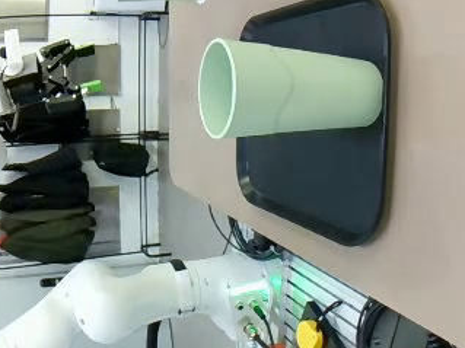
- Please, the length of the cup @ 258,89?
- 17.2 cm
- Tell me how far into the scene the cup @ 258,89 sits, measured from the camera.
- 41.1 cm
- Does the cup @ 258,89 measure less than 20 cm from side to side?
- yes
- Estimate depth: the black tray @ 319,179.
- 59.3 cm
